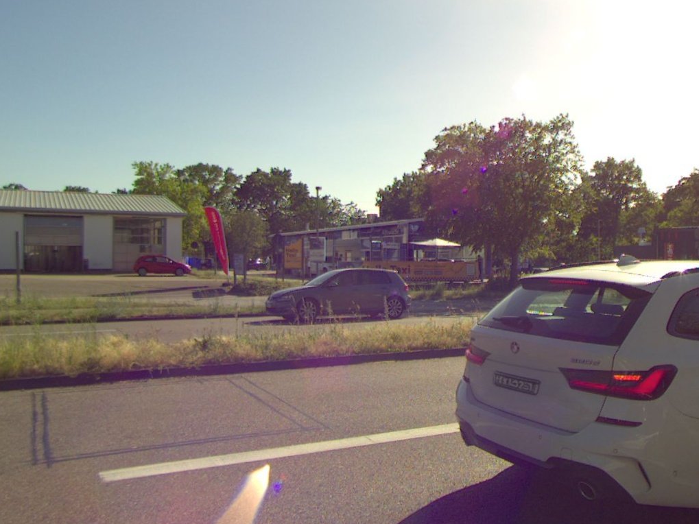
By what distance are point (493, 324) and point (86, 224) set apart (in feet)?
178

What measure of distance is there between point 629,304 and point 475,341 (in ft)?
3.38

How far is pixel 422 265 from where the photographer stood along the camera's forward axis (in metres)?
36.1

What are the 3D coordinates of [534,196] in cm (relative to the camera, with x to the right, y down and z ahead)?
(967, -327, 3430)

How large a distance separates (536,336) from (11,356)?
6614 millimetres

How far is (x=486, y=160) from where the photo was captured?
97.2 ft

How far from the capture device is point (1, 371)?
785 cm

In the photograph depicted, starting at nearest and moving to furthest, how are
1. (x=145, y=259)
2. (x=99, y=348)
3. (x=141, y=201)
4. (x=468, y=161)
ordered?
(x=99, y=348), (x=468, y=161), (x=145, y=259), (x=141, y=201)

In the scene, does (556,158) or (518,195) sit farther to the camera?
(556,158)

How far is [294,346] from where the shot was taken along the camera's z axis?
30.6ft

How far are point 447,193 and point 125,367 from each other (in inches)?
929

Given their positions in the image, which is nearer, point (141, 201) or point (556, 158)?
point (556, 158)

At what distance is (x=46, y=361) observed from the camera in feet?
26.6

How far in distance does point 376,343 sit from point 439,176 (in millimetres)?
24644

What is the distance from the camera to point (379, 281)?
64.1ft

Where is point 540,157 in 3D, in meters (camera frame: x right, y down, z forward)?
(9.27, -4.88, 31.86)

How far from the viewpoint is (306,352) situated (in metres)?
9.23

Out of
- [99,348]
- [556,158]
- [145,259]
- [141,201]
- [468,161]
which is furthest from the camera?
[141,201]

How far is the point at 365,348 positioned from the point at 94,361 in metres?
3.44

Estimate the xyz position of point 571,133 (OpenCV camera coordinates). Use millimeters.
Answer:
(11019, -6128, 32478)

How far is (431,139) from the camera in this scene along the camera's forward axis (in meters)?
33.3

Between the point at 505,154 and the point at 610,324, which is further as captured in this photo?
the point at 505,154

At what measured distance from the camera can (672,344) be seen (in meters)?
3.32
